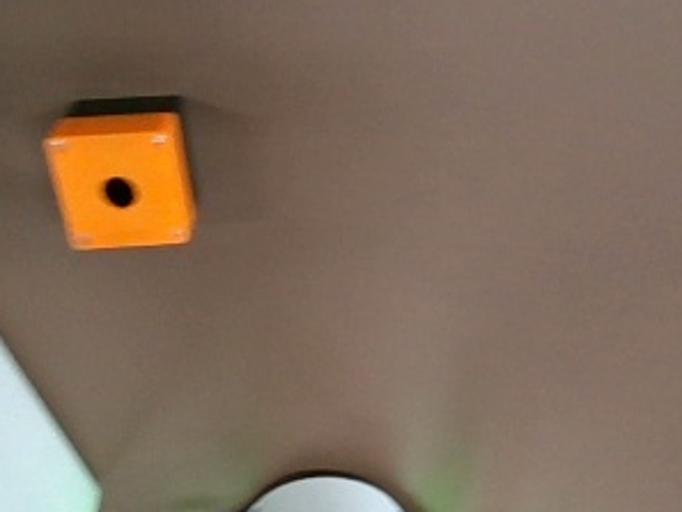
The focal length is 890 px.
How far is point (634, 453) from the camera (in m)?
0.793
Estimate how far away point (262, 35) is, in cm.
56.7
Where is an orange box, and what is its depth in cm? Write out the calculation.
Position in the image: (118, 168)
Edge pixels: (53, 184), (189, 176)
Size in pixels = sqrt((189 - 53)^2 + (184 - 176)^2) = 136 px
Actual size: about 8.2 cm
Distance = focal length * actual size / size in pixels = 890 * 8.2 / 136 = 53.7 cm
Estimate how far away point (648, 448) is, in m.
0.791
